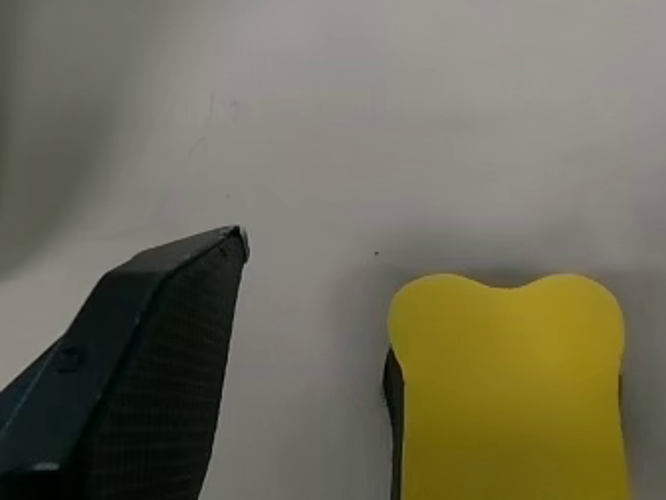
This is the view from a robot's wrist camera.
At what distance from the camera does the spot at pixel (x=498, y=157) appear? Use cm. Tell me briefly.
Answer:
It's roughly 13.6 cm from the lens.
Point to an eraser.
Answer:
(x=510, y=453)
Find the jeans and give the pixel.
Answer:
I don't see any jeans in this image.
